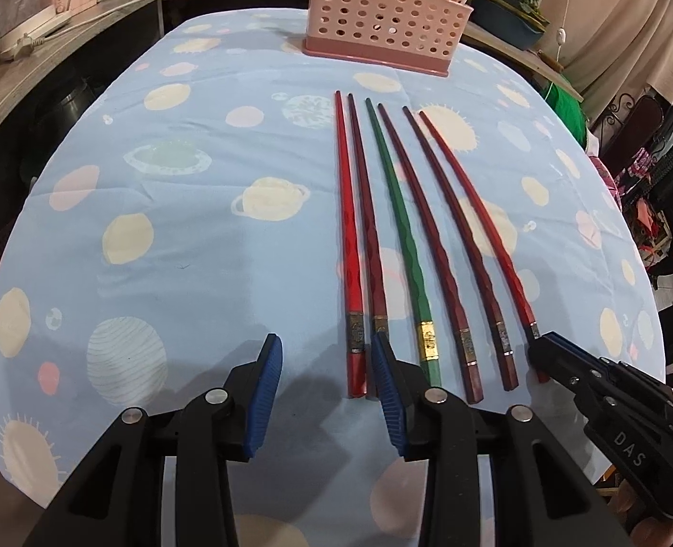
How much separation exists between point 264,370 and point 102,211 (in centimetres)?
15.1

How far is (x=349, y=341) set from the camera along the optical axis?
5.35 inches

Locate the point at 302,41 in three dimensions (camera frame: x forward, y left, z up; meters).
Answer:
(0.282, 0.040, 0.289)

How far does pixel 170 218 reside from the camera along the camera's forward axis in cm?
14.8

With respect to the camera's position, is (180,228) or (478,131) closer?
(180,228)

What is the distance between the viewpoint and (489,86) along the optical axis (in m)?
0.32

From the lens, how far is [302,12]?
36.2cm

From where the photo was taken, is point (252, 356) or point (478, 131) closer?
point (252, 356)

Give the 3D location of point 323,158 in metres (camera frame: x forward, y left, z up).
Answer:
(0.186, 0.009, 0.077)

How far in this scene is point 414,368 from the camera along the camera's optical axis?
95mm

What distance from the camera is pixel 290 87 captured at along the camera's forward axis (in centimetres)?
22.3

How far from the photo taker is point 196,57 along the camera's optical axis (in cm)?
23.9

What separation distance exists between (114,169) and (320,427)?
0.21m

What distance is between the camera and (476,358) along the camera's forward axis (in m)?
0.14

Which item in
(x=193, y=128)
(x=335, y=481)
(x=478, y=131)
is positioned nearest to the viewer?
(x=335, y=481)

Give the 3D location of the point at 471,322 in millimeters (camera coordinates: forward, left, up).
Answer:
(152, -76, -28)

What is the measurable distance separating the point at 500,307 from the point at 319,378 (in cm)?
11.5

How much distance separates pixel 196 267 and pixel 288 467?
0.11 metres

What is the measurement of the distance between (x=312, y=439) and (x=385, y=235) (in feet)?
0.38

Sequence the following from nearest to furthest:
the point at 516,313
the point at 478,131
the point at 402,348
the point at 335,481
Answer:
the point at 335,481 < the point at 402,348 < the point at 516,313 < the point at 478,131

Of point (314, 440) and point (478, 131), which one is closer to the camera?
point (314, 440)

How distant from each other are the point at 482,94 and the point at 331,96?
0.22m

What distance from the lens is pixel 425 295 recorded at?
153 millimetres
